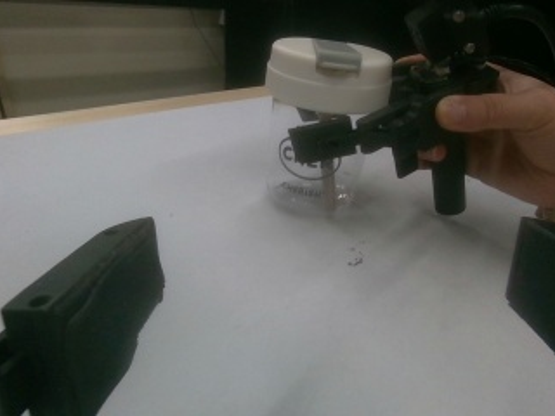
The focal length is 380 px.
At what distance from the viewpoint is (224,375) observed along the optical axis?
0.173 metres

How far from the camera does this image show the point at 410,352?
0.193 metres

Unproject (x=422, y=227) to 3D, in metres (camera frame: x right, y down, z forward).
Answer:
(0.116, 0.016, 0.295)

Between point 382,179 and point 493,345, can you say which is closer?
point 493,345

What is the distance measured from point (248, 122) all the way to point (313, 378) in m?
0.334

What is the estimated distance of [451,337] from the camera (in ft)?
0.667

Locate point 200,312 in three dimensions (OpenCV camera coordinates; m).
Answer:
(-0.041, 0.056, 0.202)

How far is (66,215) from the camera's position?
10.34 inches

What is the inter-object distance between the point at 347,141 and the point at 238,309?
0.115 m

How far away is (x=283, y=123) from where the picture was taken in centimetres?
24.4

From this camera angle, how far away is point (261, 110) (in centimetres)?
49.1

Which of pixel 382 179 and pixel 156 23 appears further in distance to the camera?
pixel 156 23

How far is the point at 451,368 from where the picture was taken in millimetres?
186

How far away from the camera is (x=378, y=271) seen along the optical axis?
24.5 cm

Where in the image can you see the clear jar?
(326, 189)

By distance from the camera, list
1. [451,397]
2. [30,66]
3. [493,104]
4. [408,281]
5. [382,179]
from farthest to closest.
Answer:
[30,66], [382,179], [408,281], [493,104], [451,397]

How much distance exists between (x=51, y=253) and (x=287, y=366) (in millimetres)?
156

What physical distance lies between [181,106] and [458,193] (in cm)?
39.9
